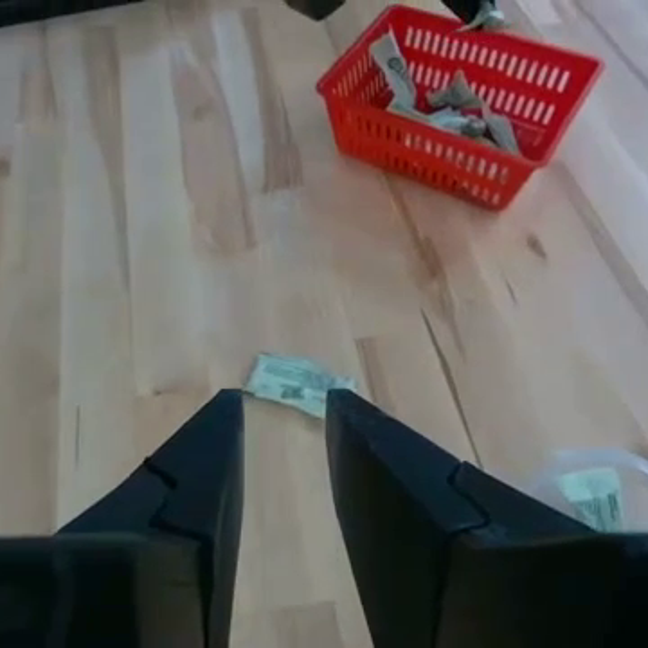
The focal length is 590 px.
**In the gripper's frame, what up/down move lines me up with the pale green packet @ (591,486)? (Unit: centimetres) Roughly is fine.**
down by 10cm

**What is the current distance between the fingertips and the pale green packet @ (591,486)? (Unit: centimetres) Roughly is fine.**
21cm

